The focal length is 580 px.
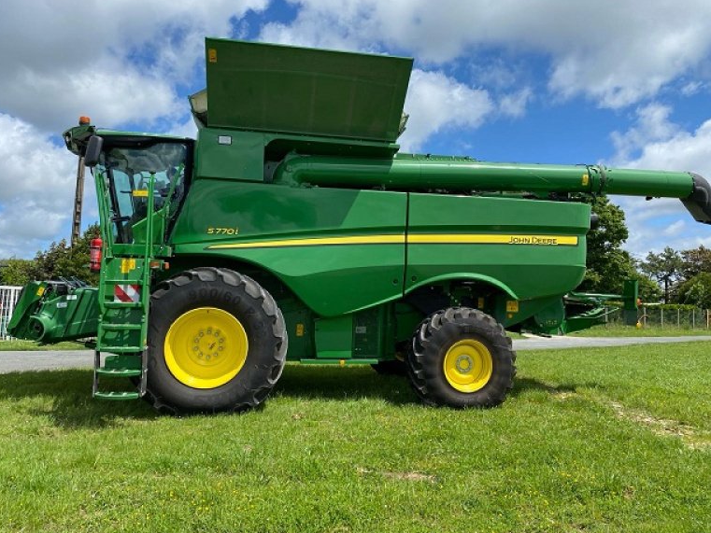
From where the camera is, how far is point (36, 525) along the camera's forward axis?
3272mm

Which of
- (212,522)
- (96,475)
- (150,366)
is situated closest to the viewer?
(212,522)

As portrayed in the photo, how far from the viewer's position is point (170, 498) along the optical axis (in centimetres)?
364

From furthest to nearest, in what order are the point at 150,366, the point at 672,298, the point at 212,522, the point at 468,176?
the point at 672,298 → the point at 468,176 → the point at 150,366 → the point at 212,522

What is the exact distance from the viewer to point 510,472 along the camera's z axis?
4.28 metres

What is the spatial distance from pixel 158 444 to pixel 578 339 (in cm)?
2193

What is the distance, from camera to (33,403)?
629cm

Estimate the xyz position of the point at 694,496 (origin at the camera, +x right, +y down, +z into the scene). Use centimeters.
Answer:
(230, 155, 395)

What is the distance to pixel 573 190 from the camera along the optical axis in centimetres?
756

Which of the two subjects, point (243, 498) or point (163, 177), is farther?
point (163, 177)

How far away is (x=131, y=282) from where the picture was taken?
575 cm

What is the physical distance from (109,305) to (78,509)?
2.43 meters

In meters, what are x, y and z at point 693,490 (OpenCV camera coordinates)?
(2.35, 1.56, 4.06)

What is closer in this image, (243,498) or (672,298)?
(243,498)

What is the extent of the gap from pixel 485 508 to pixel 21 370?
8476 mm

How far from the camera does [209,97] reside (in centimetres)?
633

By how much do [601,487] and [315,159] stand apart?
4512mm

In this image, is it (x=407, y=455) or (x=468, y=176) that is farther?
(x=468, y=176)

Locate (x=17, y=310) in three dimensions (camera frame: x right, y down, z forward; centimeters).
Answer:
(-406, 53, 695)

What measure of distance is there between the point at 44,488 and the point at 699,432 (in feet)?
19.0

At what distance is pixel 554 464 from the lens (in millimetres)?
4505

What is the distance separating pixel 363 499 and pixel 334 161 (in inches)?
166

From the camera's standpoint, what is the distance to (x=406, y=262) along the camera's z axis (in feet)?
22.2
